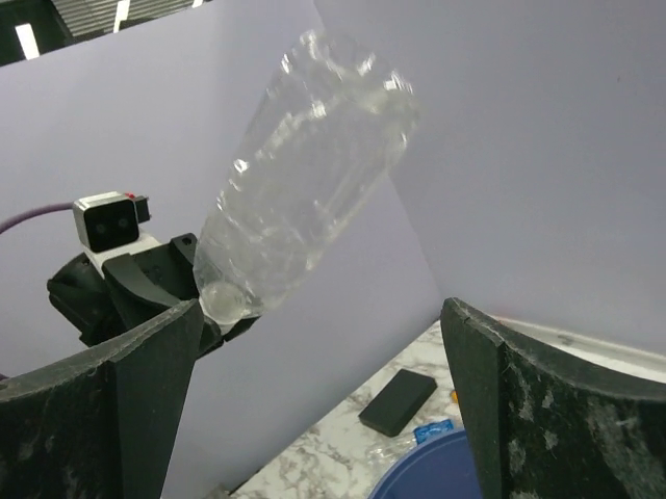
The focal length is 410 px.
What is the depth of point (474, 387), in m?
0.114
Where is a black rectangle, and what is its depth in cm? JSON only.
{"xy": [387, 415], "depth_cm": 84.8}
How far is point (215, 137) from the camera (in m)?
0.856
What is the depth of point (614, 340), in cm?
79.3
